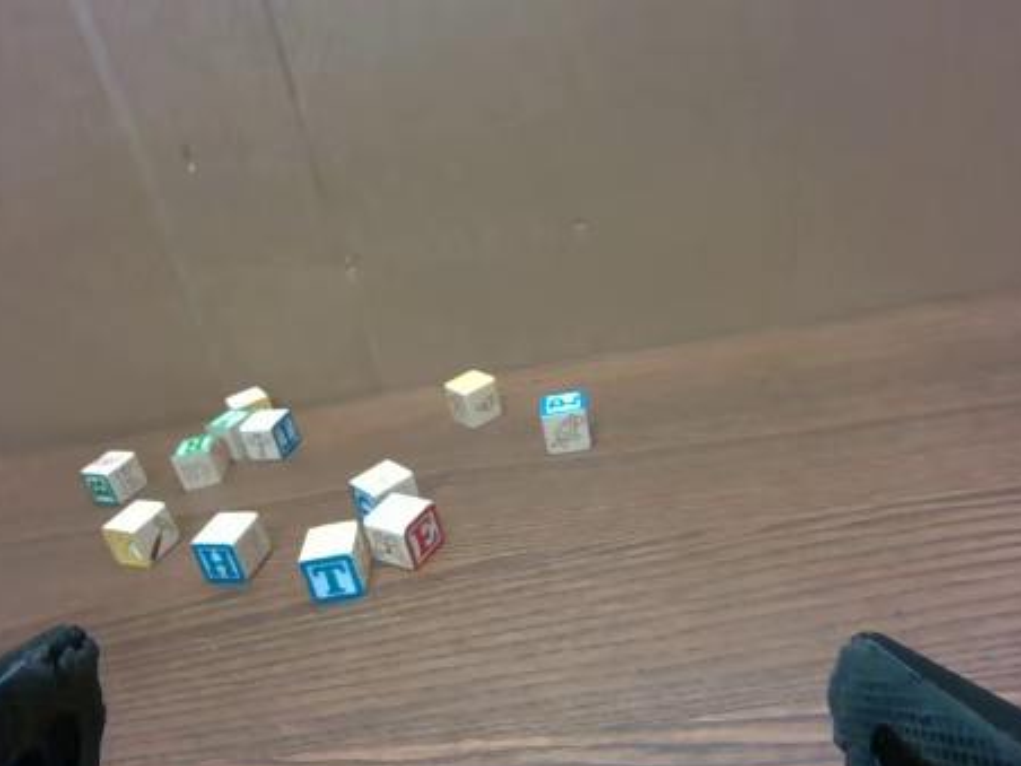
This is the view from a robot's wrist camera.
Prompt: How wide do my fingers need to spread to hold the blue-faced cube at pixel x=231, y=543? Reply in plain English.
Response: I'd say 2 inches.

Prompt: Of the cream cube at pixel x=473, y=396 and the blue-faced cube at pixel x=231, y=543, which lies nearer to the camera? Reply in plain English.
Response: Going with the blue-faced cube.

Prompt: how far away is the blue-faced cube at pixel x=231, y=543 from the cream cube at pixel x=473, y=396
Reply in plain English.
Response: 8 inches or so.

